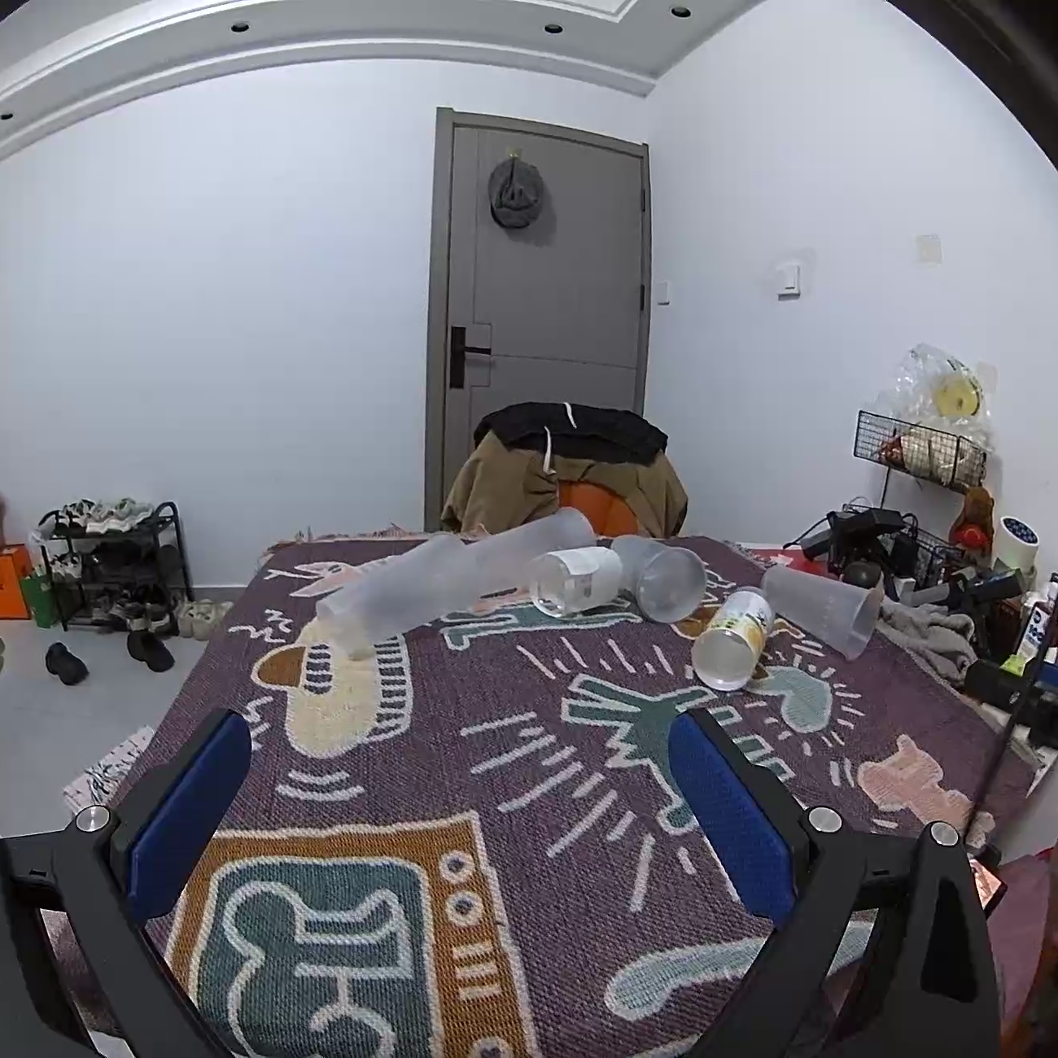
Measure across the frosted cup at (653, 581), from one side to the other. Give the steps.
Actual size ≈ 7.7 cm
Edge pixels: (644, 614), (665, 545)
Size in pixels = sqrt((665 - 644)^2 + (614 - 545)^2) = 72 px
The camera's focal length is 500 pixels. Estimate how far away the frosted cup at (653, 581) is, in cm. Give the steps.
Distance from the camera = focal length * actual size / size in pixels = 500 * 7.7 / 72 = 53.5 cm
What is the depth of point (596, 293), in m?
1.678
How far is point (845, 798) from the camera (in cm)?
26.1
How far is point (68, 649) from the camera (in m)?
1.574
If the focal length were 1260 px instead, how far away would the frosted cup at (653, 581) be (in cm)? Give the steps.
Distance from the camera = focal length * actual size / size in pixels = 1260 * 7.7 / 72 = 134.8 cm
